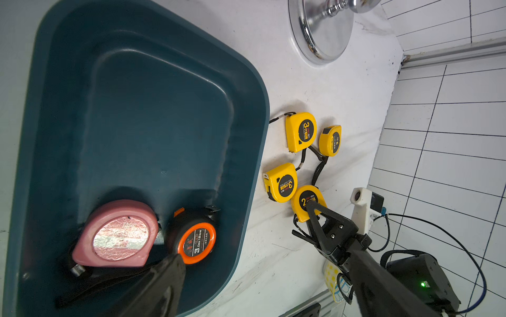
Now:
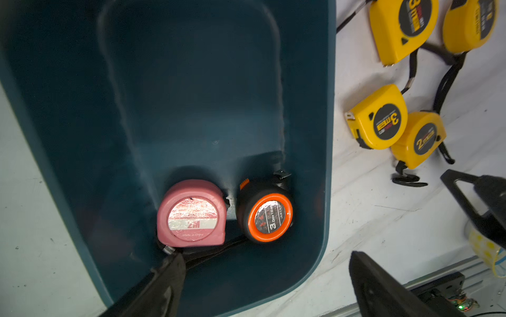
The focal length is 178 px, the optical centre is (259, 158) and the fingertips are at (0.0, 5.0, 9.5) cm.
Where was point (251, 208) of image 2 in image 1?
[184, 233]
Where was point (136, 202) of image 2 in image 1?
[60, 213]
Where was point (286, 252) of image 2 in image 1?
[202, 274]
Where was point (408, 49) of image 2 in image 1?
[301, 147]
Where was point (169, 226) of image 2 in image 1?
[94, 242]
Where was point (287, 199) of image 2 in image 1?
[213, 228]
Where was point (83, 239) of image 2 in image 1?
[22, 241]
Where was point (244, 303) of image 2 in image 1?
out of view
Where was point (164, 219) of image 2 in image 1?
[91, 234]
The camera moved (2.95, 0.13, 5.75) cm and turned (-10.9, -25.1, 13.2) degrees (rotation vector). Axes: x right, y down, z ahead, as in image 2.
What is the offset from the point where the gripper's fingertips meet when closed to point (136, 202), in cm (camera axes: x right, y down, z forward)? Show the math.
In image 1: (60, 213)
Lens distortion: small
Corrected for the turn = (60, 213) rotated by (10.9, 25.1, -13.2) degrees = (195, 191)
Parallax in x = 195 − 136 = 59 px
Pixels from centre = 195 − 259 = -64 px
Depth = (focal length × move right − pixels from centre × move ahead) ÷ parallax = (178 × 2.95 − (-64) × 5.75) ÷ 59 = (525.1 − (-368)) ÷ 59 = 893.1 ÷ 59 = 15.1 cm
Right of the camera ≈ -10.5 cm
Down from the camera ≈ 3.5 cm
Offset = (right, down, depth) − fingertips = (-10.5, 3.5, 15.1) − (0.0, 5.0, 9.5) = (-10.5, -1.5, 5.6) cm
If I closed now, would that point be between the fingertips? no
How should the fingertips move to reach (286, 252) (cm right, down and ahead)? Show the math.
In image 1: (202, 274)
Lens distortion: small
Corrected for the turn = (202, 274) rotated by (10.9, 25.1, -13.2) degrees = (304, 230)
Parallax in y = 230 − 252 = -22 px
Pixels from centre = 230 − 158 = 72 px
Depth = (focal length × move down − pixels from centre × move ahead) ÷ parallax = (178 × 0.13 − 72 × 5.75) ÷ (-22) = (23.14 − 414) ÷ (-22) = -390.86 ÷ (-22) = 17.8 cm
Right of the camera ≈ 2.7 cm
Down from the camera ≈ 8.8 cm
Offset = (right, down, depth) − fingertips = (2.7, 8.8, 17.8) − (0.0, 5.0, 9.5) = (2.7, 3.8, 8.3) cm
If I closed now, would that point be between the fingertips? no
